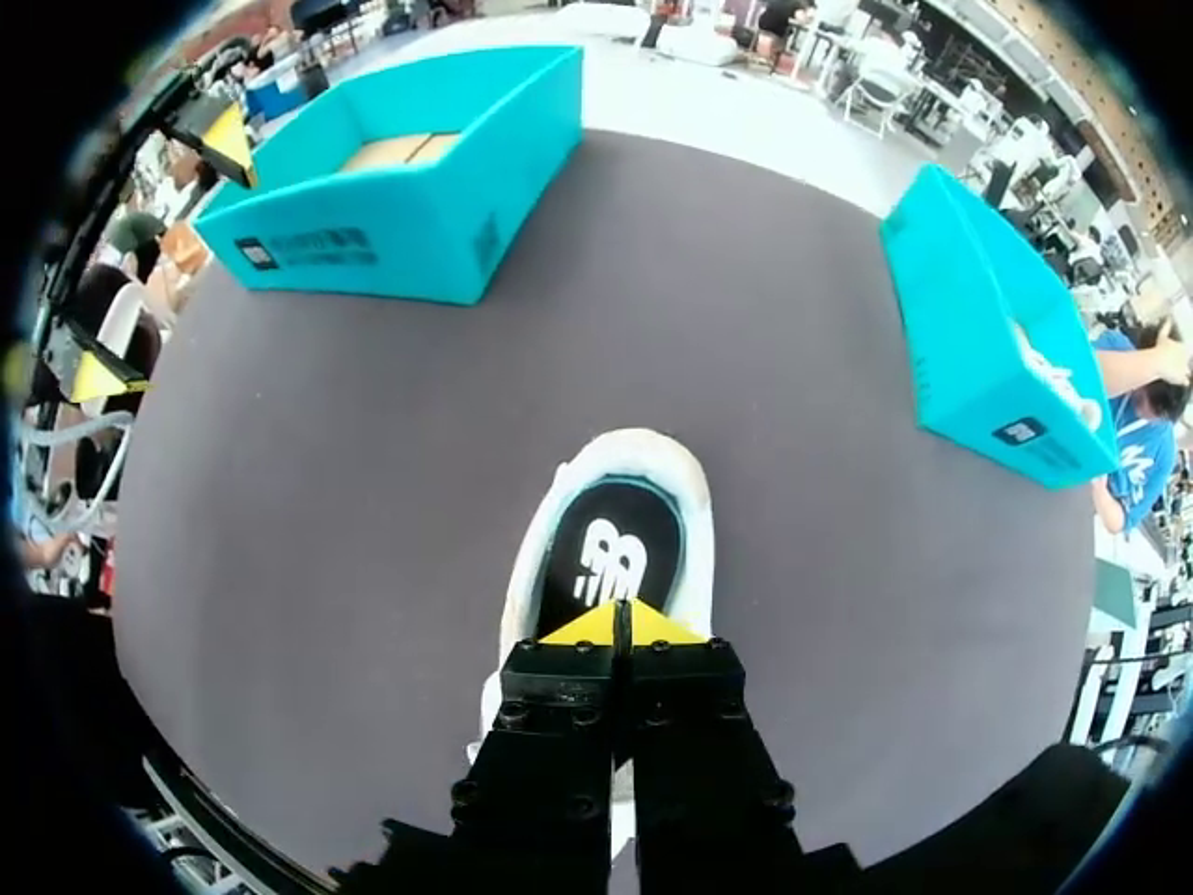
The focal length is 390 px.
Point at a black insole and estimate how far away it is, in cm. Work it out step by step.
Pixel: (627, 526)
Edge pixels: (547, 555), (677, 567)
Span in pixels = √((677 - 547)² + (567 - 555)²) = 131 px
Actual span ≈ 5.5 cm
Depth = focal length × actual span / span in pixels = 390 × 5.5 / 131 = 16.4 cm
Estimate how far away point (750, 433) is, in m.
0.278
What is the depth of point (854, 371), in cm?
30.4
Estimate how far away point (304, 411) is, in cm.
25.2
